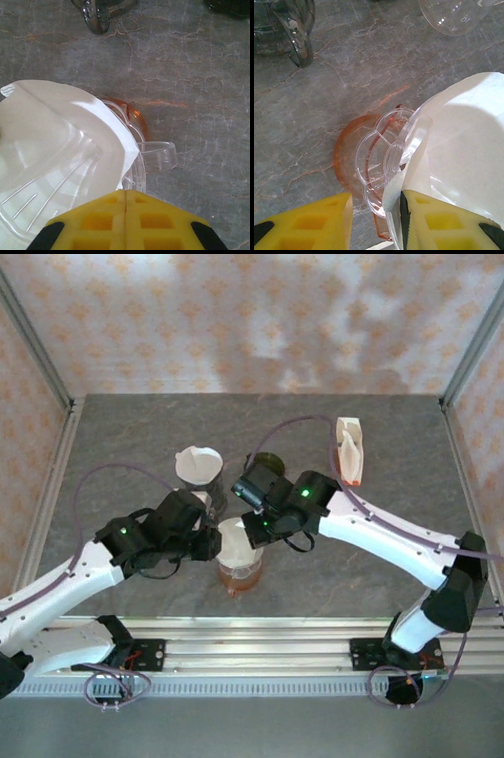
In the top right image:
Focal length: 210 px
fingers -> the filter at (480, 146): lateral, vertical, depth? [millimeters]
65 to the right; 5 up; 41 forward
